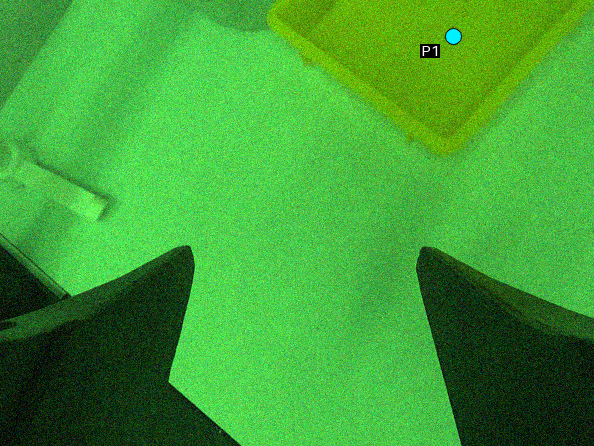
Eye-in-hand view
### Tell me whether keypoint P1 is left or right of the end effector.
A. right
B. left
A.

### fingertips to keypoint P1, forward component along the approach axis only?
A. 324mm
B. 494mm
A.

